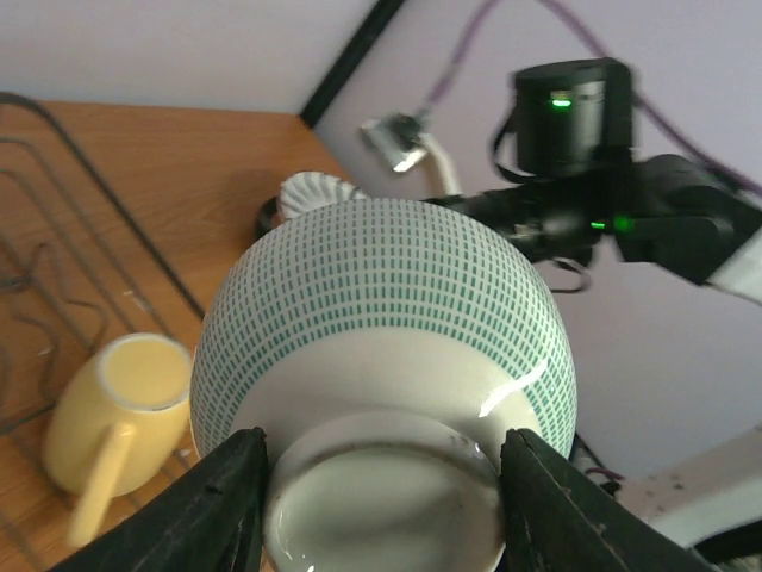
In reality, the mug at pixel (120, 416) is 8 centimetres wide.
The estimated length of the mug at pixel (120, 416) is 13 centimetres.
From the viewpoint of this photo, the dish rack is 42 centimetres away.
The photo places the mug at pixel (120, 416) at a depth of 26 centimetres.
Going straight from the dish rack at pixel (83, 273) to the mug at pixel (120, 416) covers 22 centimetres.
